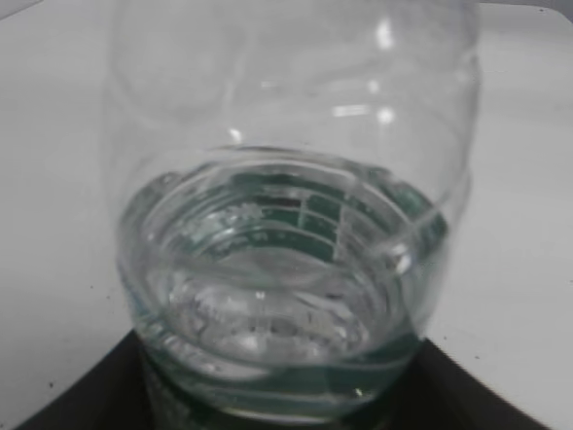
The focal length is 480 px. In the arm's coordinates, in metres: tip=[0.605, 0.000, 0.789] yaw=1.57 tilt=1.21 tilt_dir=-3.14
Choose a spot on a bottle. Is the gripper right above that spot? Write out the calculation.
Bottle: at (291, 253)
Going straight down, the gripper lands at: (271, 428)
Error right in the picture ≈ 0.009 m
Error up in the picture ≈ 0.072 m
Picture right, in the arm's axes = (cos(yaw), sin(yaw)) = (cos(1.57), sin(1.57)) = (0.001, 1.000)
Picture up, in the arm's axes = (-sin(yaw), cos(yaw)) = (-1.000, 0.001)
Move = error right × picture right + error up × picture up = 0.009 × (0.001, 1.000) + 0.072 × (-1.000, 0.001) = (-0.072, 0.009) m
New position = tip + move = (0.605, 0.000) + (-0.072, 0.009) = (0.533, 0.009) m
Length of the move = √((-0.072)² + 0.009²) = 0.073 m
Lined up (within 0.02 m)? 0.073 ≥ 0.02, so no
